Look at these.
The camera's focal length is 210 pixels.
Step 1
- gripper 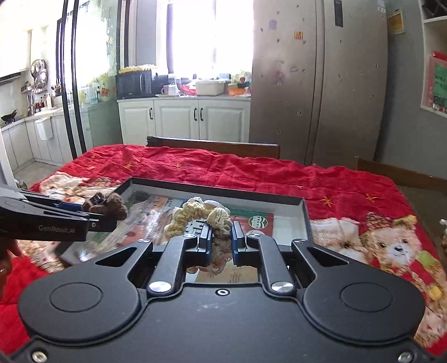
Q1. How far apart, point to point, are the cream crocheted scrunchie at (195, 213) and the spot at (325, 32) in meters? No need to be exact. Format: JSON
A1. {"estimate_m": 1.35}

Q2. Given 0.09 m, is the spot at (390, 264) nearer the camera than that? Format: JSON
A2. {"estimate": false}

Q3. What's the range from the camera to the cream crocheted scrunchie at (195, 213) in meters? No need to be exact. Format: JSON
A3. {"estimate_m": 0.15}

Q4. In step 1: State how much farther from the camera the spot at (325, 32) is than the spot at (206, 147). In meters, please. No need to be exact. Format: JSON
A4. {"estimate_m": 0.23}

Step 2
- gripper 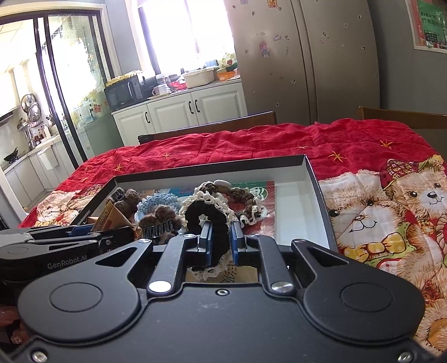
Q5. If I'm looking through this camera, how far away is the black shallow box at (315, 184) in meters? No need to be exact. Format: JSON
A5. {"estimate_m": 0.21}

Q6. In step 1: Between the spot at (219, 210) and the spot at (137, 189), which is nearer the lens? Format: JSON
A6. {"estimate": "spot at (219, 210)"}

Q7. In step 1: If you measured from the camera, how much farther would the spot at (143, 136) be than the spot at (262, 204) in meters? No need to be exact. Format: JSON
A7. {"estimate_m": 1.63}

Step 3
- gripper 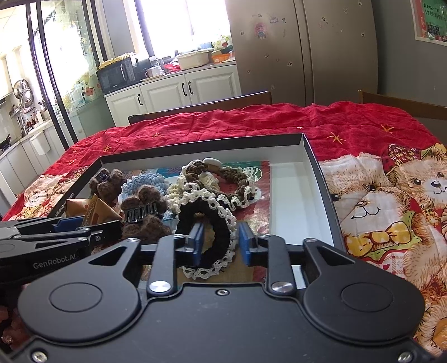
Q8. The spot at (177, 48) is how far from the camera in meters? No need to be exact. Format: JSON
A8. {"estimate_m": 1.78}

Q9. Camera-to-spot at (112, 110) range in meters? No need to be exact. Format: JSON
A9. {"estimate_m": 1.83}

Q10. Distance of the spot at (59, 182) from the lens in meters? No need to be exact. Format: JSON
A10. {"estimate_m": 0.36}

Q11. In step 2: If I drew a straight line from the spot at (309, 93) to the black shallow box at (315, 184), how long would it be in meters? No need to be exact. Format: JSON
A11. {"estimate_m": 1.12}

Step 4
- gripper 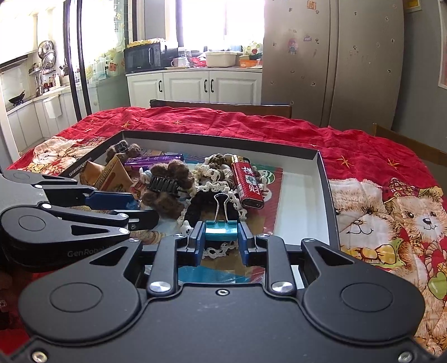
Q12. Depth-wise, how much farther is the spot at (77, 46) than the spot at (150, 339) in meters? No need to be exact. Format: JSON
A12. {"estimate_m": 1.15}

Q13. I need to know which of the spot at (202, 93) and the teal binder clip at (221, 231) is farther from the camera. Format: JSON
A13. {"estimate": "spot at (202, 93)"}

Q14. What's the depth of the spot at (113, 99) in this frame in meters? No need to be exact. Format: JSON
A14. {"estimate_m": 1.90}

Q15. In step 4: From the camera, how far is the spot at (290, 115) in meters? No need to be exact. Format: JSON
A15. {"estimate_m": 0.51}

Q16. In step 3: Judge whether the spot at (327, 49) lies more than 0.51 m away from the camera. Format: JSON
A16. {"estimate": true}

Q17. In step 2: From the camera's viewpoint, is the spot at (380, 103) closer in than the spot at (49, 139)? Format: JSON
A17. {"estimate": true}

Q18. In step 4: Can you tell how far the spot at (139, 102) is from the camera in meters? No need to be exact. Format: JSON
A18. {"estimate_m": 1.91}

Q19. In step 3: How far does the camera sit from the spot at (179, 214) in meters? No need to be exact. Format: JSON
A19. {"estimate_m": 0.19}

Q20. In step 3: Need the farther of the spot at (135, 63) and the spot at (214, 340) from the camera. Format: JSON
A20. {"estimate": "spot at (135, 63)"}

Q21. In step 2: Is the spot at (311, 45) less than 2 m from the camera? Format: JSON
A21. {"estimate": true}

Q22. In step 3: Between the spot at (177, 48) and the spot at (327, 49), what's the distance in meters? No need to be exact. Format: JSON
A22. {"estimate_m": 1.46}

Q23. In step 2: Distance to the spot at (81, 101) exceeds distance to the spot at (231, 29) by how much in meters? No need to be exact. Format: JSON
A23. {"estimate_m": 0.59}

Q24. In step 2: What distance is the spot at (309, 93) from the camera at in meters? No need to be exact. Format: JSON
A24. {"estimate_m": 1.11}

